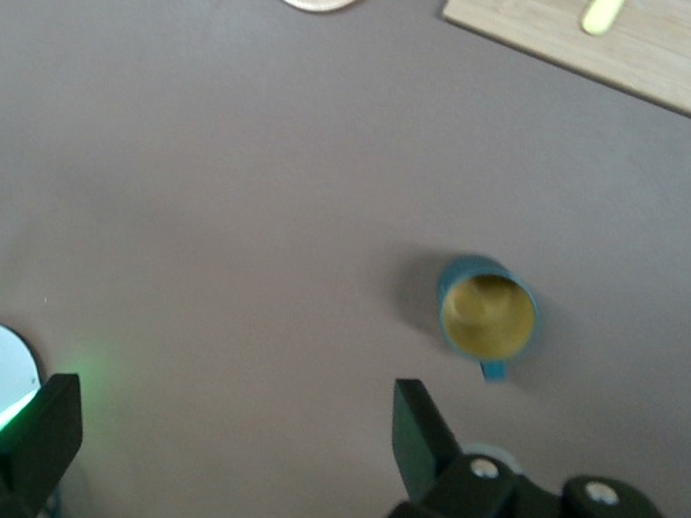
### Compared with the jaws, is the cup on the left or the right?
right

